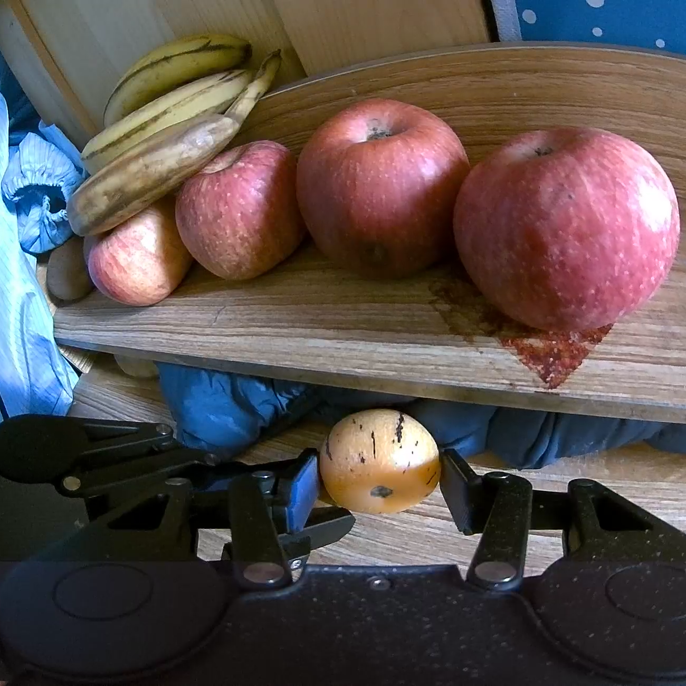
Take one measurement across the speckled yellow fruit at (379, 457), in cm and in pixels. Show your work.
Physical span ~ 3.7 cm
Opposite edges: (379, 409), (379, 513)
Span in the image = 513 - 409 = 104 px
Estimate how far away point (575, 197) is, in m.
0.08
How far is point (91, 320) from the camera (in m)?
0.23
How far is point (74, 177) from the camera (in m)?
0.20
